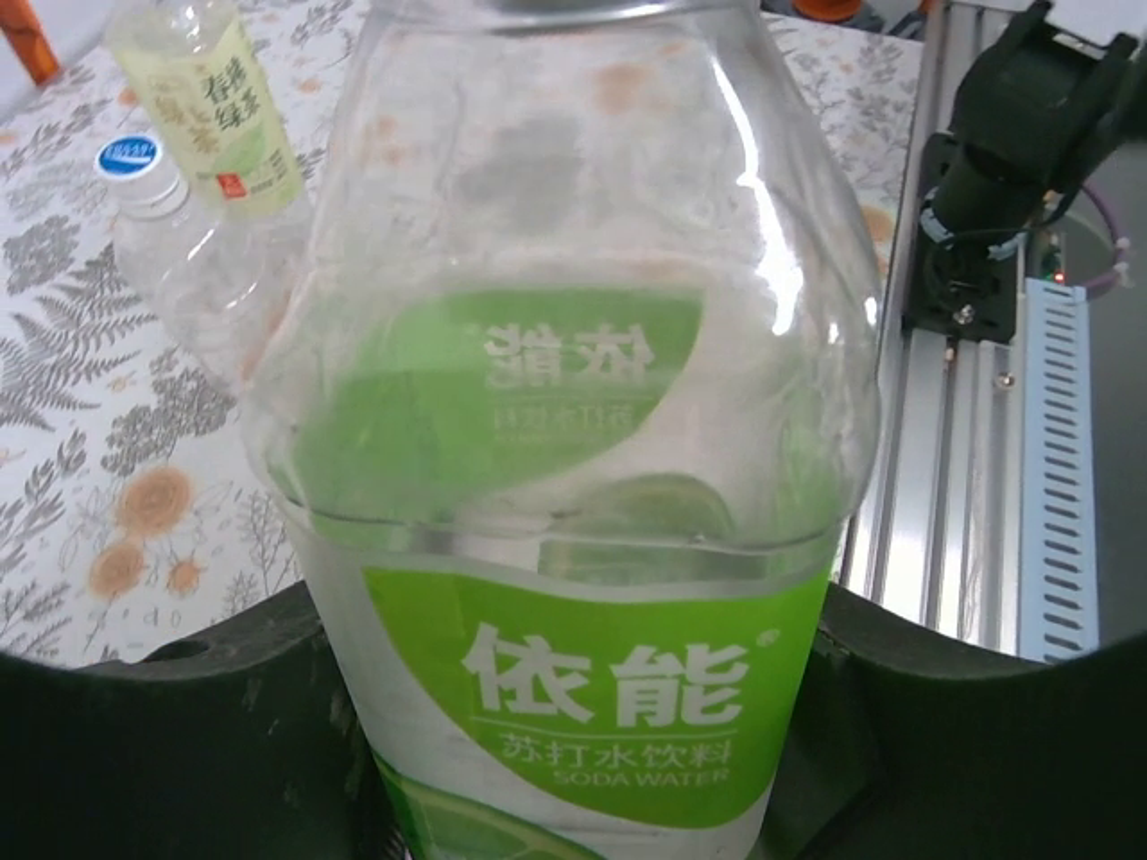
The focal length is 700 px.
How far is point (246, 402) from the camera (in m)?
0.42
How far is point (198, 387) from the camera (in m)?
0.44
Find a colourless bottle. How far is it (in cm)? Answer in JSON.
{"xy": [189, 260], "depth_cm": 35.0}
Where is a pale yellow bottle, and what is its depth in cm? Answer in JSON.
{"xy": [201, 90], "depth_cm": 34.5}
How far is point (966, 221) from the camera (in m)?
0.47
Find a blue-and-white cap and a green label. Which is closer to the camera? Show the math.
Blue-and-white cap: pixel (129, 158), depth ≈ 30.5 cm
Green label: pixel (592, 699), depth ≈ 7.4 cm
Compare the depths: 7.4 < 30.5
Closer: green label
